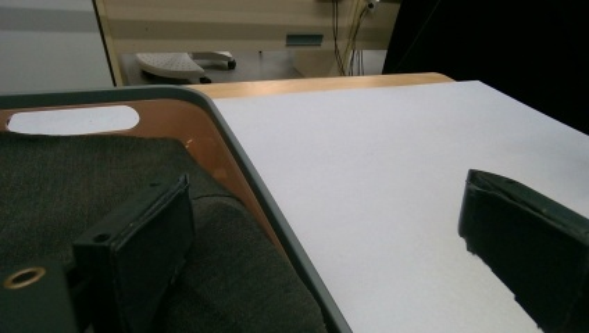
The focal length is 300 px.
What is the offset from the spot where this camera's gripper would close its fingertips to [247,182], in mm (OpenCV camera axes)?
(-38, 2, 67)

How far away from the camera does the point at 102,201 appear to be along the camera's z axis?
0.17m

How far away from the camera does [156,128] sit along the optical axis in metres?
0.26

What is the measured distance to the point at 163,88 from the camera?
0.804 feet

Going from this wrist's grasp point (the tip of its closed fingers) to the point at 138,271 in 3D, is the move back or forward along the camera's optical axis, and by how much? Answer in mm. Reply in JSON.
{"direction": "back", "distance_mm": 49}

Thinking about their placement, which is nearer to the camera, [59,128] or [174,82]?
[59,128]

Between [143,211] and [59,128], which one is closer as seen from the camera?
[143,211]

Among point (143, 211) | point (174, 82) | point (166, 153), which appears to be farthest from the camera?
point (174, 82)

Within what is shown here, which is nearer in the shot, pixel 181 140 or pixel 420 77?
pixel 181 140

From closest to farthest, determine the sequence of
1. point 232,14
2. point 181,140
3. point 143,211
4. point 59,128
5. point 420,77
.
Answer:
1. point 143,211
2. point 181,140
3. point 59,128
4. point 420,77
5. point 232,14

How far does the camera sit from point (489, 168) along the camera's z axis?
384 mm

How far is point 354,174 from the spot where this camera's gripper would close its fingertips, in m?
0.23

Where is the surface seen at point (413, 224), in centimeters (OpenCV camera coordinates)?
(11.3, 5.5, 28.7)

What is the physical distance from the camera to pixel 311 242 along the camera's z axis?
0.25m

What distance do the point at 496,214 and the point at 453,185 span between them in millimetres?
298

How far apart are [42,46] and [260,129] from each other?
3.921 ft

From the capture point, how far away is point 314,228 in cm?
26.7

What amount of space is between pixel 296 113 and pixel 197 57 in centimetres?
180.5

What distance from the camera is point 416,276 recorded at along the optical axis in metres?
0.24

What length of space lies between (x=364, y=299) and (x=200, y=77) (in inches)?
70.13

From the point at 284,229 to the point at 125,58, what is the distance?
206.3 centimetres

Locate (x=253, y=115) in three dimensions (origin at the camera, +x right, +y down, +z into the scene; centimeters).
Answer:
(-5.6, -6.8, 40.6)

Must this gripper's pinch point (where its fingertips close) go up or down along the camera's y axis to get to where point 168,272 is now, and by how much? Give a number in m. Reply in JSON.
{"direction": "down", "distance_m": 0.020}

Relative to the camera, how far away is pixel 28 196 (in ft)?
0.50

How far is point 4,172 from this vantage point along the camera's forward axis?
16.3 cm

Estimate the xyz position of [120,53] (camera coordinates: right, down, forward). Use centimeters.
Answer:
(-73.1, -47.4, 125.1)

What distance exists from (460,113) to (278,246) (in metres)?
0.48
